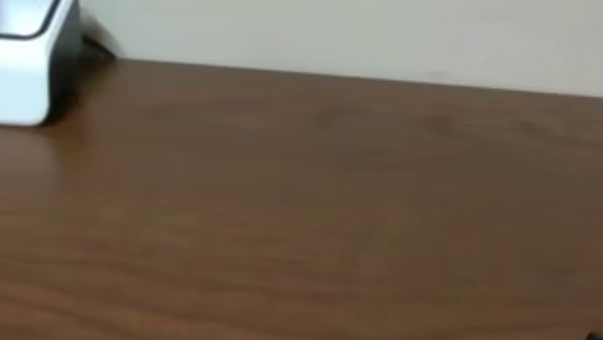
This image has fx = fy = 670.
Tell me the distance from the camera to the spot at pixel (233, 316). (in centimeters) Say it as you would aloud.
Thirty-three centimetres
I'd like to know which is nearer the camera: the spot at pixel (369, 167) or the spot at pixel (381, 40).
The spot at pixel (369, 167)
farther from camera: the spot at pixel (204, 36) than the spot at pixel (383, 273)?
Yep
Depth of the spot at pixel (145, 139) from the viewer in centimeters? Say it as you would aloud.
Forty-seven centimetres
